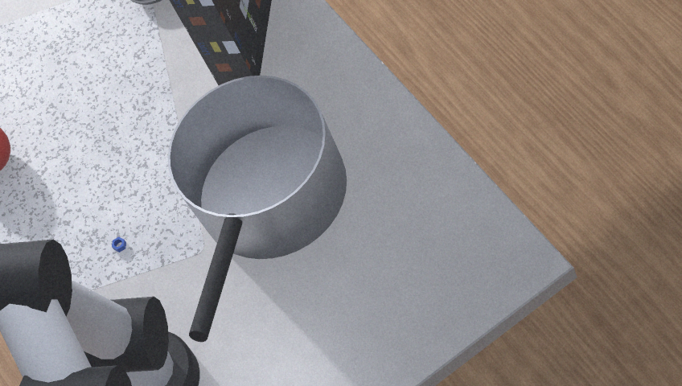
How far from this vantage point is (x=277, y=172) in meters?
2.317

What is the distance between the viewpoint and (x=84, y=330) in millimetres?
1948

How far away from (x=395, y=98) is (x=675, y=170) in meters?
0.784

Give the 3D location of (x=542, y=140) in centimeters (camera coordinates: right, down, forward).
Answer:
(33.6, -8.8, 304.3)

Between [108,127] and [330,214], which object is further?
[108,127]

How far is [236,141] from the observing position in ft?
7.731

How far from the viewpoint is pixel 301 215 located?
2.201 metres

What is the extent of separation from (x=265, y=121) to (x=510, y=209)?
0.348 metres

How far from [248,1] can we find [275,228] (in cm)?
33.8

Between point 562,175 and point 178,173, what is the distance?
0.938 m

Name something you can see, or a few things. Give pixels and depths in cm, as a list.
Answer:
- pot (253, 171): 232.6 cm

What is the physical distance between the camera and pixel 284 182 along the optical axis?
230.7cm

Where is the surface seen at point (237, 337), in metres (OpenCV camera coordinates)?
(-0.126, 0.176, 2.218)

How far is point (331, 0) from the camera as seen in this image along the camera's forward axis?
330.1cm

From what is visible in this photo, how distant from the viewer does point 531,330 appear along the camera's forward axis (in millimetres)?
2877

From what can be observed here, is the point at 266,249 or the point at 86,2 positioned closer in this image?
the point at 266,249

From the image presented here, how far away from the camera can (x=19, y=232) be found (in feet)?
7.803

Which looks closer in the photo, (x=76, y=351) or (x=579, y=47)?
(x=76, y=351)
